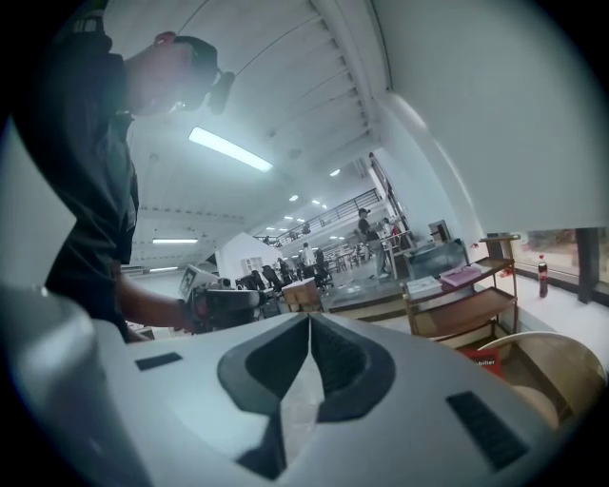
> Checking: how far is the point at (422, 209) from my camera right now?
1681 millimeters from the camera.
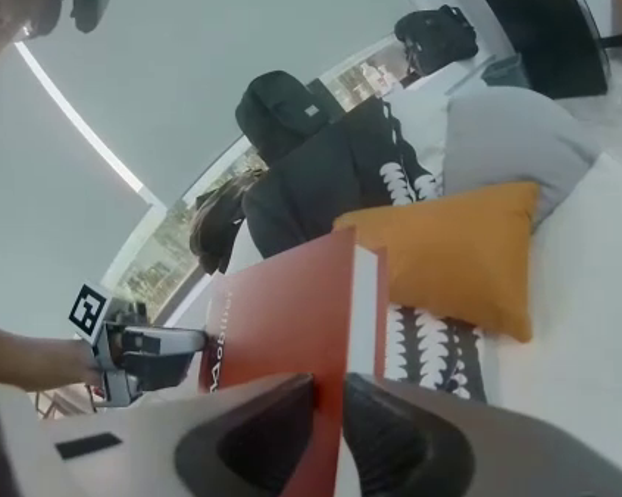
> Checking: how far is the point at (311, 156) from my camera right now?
518 millimeters from the camera.
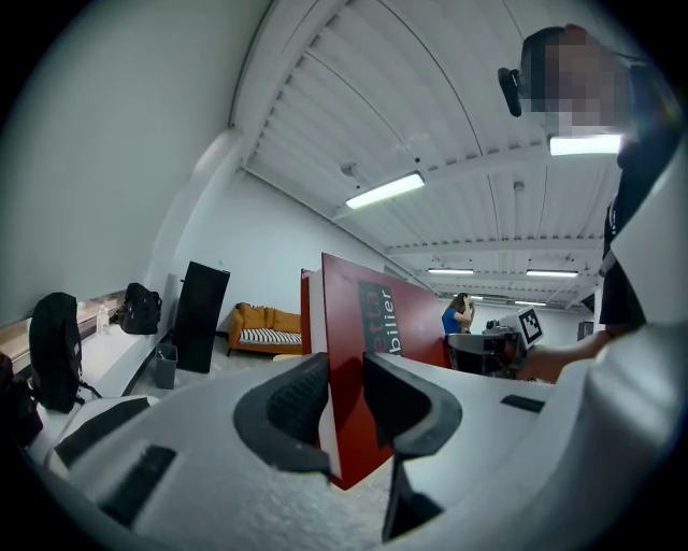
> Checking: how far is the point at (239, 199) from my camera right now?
2208 millimeters from the camera.
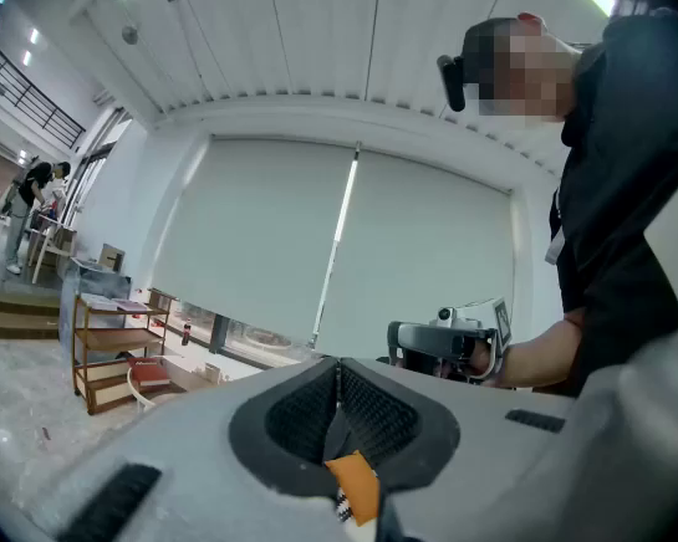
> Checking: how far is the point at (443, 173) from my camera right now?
1597 millimeters from the camera.
